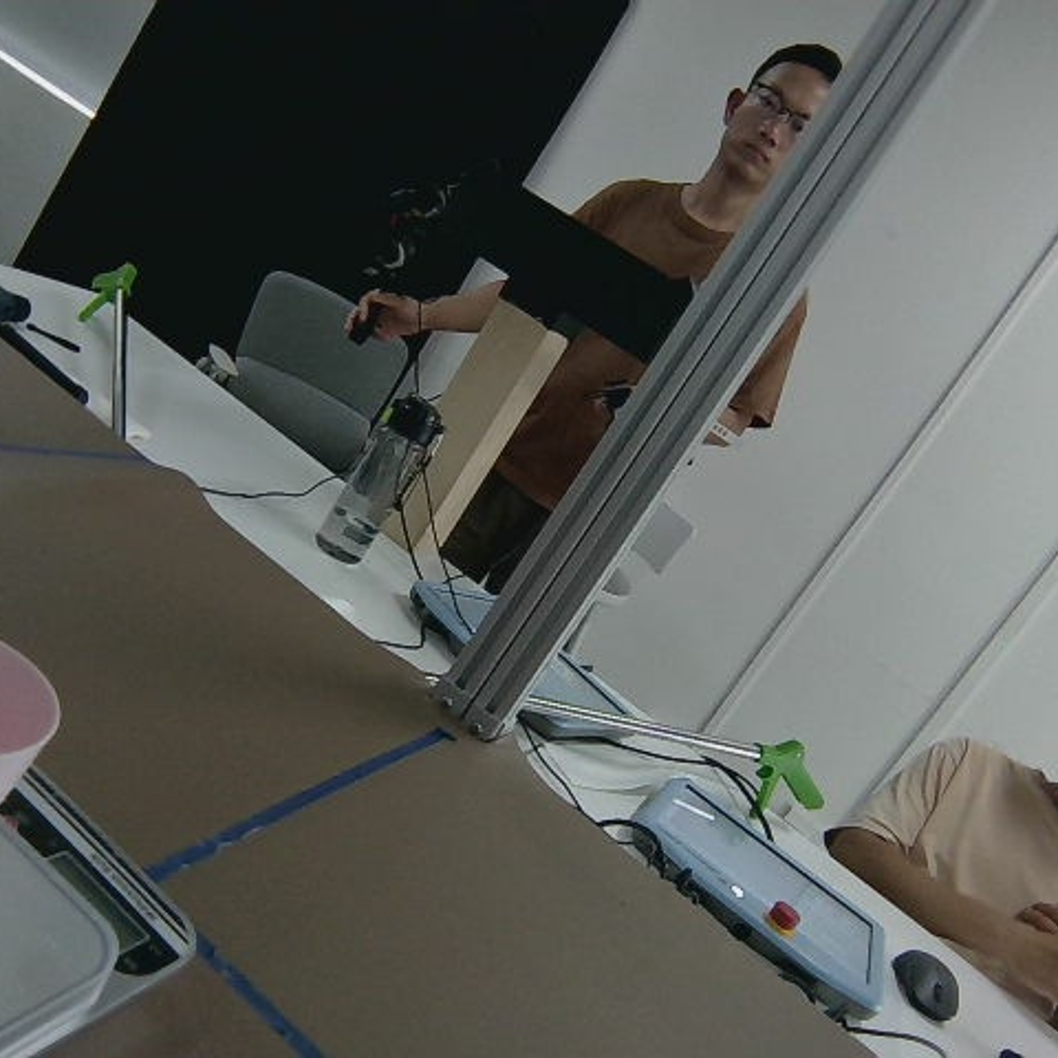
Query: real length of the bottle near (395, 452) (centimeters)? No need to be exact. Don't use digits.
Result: twenty-four centimetres
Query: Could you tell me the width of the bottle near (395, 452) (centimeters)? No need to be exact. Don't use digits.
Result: seven centimetres
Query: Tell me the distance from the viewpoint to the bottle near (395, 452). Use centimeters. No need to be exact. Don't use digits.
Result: one hundred thirty-one centimetres
